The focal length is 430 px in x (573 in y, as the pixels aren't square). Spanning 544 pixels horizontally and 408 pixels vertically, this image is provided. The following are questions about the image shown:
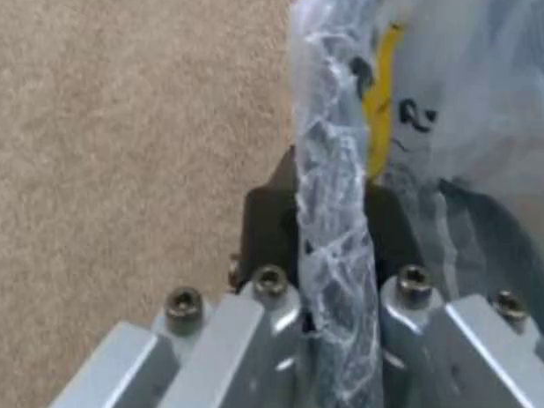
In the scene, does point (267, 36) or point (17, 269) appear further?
point (267, 36)

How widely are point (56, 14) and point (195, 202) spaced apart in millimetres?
180

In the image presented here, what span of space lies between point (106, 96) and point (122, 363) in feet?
0.993

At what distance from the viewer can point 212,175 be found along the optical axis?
13.15 inches

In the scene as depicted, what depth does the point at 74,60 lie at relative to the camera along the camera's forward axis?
1.172 ft

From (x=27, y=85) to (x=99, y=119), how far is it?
2.63 inches

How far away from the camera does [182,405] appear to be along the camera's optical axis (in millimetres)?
71

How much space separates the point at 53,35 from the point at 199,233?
18.4 cm

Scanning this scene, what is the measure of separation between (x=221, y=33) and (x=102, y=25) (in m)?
0.102

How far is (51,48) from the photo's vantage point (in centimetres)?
36.0

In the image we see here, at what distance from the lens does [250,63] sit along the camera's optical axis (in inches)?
14.01

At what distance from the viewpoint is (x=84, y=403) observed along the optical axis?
0.074 metres

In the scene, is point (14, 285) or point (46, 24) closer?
point (14, 285)

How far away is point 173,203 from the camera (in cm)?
32.9

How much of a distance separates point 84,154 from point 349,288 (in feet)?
0.965

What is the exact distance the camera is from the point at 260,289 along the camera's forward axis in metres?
0.099

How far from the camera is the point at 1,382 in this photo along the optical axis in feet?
0.977

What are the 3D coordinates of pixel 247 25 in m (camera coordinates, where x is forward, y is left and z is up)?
(0.363, 0.019, 0.114)

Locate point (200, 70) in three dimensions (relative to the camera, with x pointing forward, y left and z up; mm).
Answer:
(354, 58, 83)

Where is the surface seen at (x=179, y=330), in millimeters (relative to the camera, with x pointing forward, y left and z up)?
(94, 20, -21)
